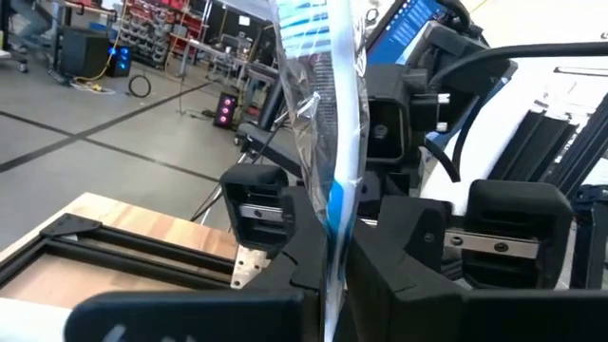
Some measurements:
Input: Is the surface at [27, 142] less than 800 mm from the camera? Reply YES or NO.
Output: NO
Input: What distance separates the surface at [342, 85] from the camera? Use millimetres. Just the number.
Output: 88
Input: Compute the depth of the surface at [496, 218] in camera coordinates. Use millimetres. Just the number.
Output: 159
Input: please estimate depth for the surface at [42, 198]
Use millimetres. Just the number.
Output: 1579
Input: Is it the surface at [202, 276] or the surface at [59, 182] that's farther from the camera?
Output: surface at [59, 182]
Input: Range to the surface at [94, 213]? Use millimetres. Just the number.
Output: 512
